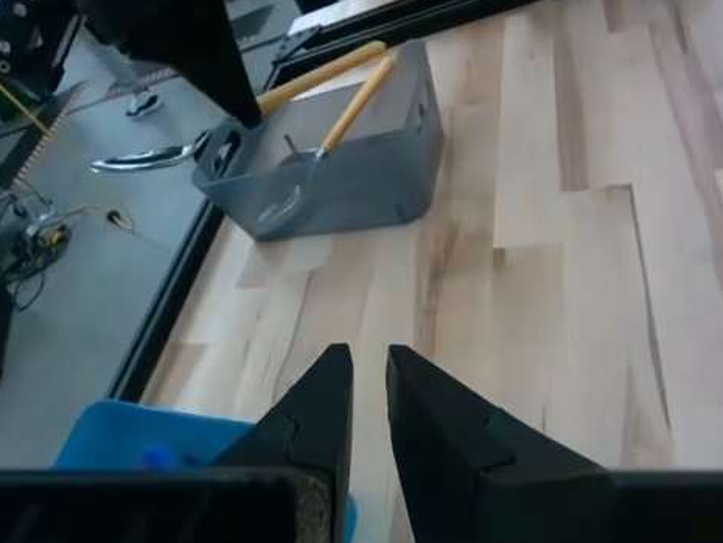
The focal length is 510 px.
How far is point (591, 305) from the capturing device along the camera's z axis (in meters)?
0.30

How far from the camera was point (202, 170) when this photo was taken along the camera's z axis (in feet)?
1.41

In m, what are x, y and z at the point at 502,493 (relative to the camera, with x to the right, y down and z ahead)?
(0.015, 0.024, 0.055)

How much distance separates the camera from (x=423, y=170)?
1.263 ft

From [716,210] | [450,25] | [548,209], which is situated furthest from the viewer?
[450,25]

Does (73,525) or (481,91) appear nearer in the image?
(73,525)

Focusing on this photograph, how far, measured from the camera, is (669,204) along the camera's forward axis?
0.32m

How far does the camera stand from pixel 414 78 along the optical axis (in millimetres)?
375

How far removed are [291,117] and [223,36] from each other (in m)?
0.24

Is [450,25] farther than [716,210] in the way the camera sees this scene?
Yes

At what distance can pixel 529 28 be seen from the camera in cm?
50.2

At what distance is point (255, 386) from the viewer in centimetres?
35.7

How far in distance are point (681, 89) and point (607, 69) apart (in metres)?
0.06

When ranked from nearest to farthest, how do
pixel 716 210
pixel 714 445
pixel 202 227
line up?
1. pixel 714 445
2. pixel 716 210
3. pixel 202 227

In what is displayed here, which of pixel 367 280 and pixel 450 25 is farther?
pixel 450 25

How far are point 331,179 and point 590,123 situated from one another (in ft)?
0.65

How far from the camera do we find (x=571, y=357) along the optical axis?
0.939 ft

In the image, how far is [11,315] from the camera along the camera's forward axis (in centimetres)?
225.5

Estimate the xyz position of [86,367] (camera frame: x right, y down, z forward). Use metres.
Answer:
(-1.037, 0.364, 1.812)

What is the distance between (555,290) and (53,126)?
4.46 meters

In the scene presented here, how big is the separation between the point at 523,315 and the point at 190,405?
24.4cm

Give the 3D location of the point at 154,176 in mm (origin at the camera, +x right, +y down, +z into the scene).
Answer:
(-1091, -500, 2578)

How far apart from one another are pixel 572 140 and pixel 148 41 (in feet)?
0.98
